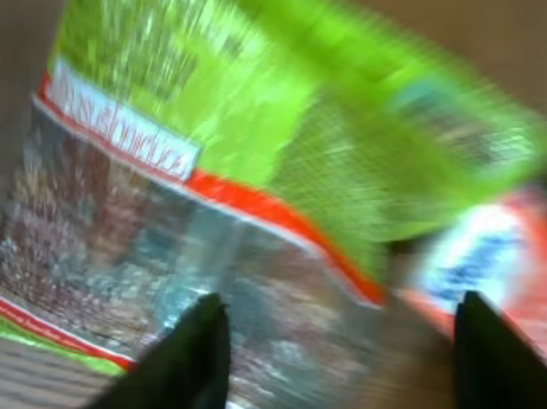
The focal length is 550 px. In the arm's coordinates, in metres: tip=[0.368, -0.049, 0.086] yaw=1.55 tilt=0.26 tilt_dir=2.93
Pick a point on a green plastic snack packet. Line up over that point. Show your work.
Green plastic snack packet: pixel (263, 137)
Where the gripper would land: (331, 222)
Gap right in the image ≈ -0.018 m
Gap up in the image ≈ 0.023 m
Image right, in the arm's axes = (cos(yaw), sin(yaw)) = (cos(1.55), sin(1.55)) = (0.021, 1.000)
Image up, in the arm's axes = (-sin(yaw), cos(yaw)) = (-1.000, 0.021)
Move = gap right · image right + gap up · image up = -0.018 · (0.021, 1.000) + 0.023 · (-1.000, 0.021) = (-0.023, -0.018) m
Goal = tip + move = (0.368, -0.049) + (-0.023, -0.018) = (0.345, -0.067) m
Distance to move = √((-0.023)² + (-0.018)²) = 0.029 m
Lined up before moving (within 0.02 m)? 0.029 ≥ 0.02, so no
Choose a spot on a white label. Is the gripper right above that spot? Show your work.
White label: pixel (101, 116)
Where the gripper would land: (331, 222)
Gap right in the image ≈ -0.063 m
Gap up in the image ≈ 0.026 m
Image right, in the arm's axes = (cos(yaw), sin(yaw)) = (cos(1.55), sin(1.55)) = (0.021, 1.000)
Image up, in the arm's axes = (-sin(yaw), cos(yaw)) = (-1.000, 0.021)
Move = gap right · image right + gap up · image up = -0.063 · (0.021, 1.000) + 0.026 · (-1.000, 0.021) = (-0.027, -0.062) m
Goal = tip + move = (0.368, -0.049) + (-0.027, -0.062) = (0.341, -0.111) m
Distance to move = √((-0.027)² + (-0.062)²) = 0.068 m
Lined up (within 0.02 m)? 0.068 ≥ 0.02, so no
